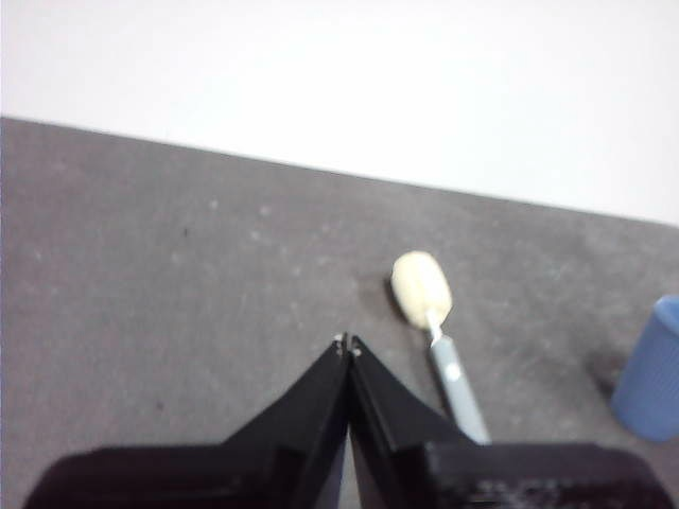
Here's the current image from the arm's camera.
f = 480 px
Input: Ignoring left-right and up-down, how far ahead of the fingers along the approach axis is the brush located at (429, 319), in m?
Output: The brush located at (429, 319): 0.311 m.
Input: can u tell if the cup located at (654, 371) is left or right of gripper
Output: It's right for the cup located at (654, 371).
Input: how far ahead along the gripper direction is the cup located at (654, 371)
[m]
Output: Close to 0.246 m.
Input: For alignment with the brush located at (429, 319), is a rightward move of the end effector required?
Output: Yes
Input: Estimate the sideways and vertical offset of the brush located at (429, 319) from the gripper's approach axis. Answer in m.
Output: It's 0.078 m right and 0.152 m down in the gripper's frame.
